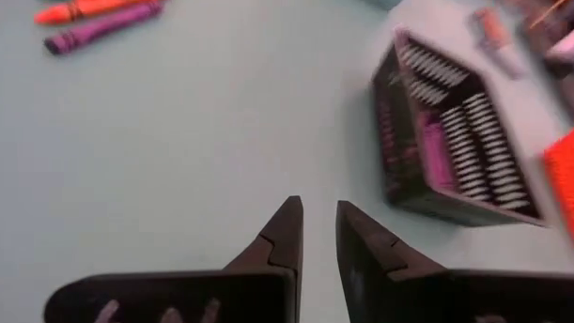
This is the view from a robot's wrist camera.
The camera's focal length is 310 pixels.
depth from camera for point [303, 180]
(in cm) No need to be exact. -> 19 centimetres from the camera.
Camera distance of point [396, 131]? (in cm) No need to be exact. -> 22 centimetres or so.
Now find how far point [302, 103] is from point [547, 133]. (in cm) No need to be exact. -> 40 centimetres or so.
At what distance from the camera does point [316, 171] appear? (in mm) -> Looks like 200 millimetres.
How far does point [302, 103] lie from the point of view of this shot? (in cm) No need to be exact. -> Depth: 23 centimetres.
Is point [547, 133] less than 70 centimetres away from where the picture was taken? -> Yes
